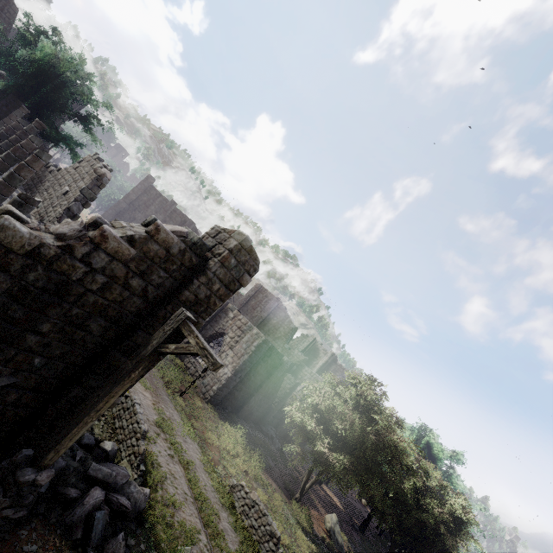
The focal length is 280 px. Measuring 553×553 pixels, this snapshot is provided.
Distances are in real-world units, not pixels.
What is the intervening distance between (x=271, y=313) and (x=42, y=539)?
3936 cm

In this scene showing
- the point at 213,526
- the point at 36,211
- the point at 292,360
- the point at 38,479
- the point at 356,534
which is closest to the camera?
the point at 38,479

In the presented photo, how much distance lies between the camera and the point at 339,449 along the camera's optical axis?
15930 millimetres

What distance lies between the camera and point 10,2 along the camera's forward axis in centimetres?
2881

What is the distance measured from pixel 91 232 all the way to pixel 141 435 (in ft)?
22.2

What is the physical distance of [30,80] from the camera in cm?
2338

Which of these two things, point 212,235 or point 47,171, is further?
point 47,171

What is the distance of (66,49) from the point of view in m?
23.4

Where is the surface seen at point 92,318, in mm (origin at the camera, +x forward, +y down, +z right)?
(6059, 918, -4042)

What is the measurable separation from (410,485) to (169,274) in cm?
2219

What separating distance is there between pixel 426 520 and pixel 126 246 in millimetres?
21761

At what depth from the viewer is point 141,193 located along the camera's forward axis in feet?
148

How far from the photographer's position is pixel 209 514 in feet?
30.6

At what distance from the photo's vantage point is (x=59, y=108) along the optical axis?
2625 centimetres

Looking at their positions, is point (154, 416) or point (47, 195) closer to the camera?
point (154, 416)

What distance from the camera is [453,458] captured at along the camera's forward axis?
27.7 meters

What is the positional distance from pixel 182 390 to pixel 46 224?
1430 centimetres

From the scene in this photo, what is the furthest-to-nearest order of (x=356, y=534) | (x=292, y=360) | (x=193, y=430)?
(x=292, y=360), (x=356, y=534), (x=193, y=430)

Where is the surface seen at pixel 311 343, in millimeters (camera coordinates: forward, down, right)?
(48938, 11852, 6194)

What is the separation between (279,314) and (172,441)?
108ft

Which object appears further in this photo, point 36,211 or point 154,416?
point 36,211

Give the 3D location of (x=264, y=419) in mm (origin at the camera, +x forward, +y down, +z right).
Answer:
(26391, 13649, -1113)

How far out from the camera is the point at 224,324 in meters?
21.7
